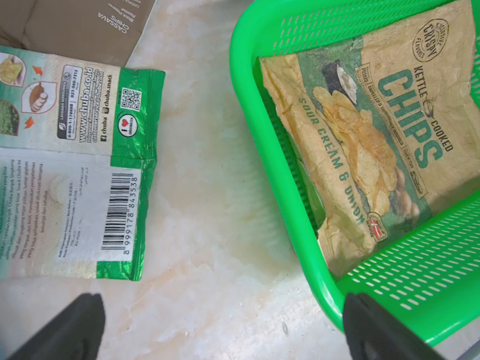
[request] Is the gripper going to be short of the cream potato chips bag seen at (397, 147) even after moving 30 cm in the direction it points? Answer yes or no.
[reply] no
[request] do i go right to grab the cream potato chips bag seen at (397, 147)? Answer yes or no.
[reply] yes
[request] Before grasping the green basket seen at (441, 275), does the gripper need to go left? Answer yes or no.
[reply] no
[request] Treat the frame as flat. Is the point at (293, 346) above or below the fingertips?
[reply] below
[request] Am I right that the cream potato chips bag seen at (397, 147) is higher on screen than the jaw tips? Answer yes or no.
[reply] yes
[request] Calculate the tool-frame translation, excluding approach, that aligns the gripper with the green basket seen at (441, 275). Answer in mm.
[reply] right 183 mm; down 91 mm
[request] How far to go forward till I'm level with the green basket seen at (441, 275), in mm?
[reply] ~82 mm
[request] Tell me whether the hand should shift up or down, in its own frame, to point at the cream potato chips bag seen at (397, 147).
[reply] down
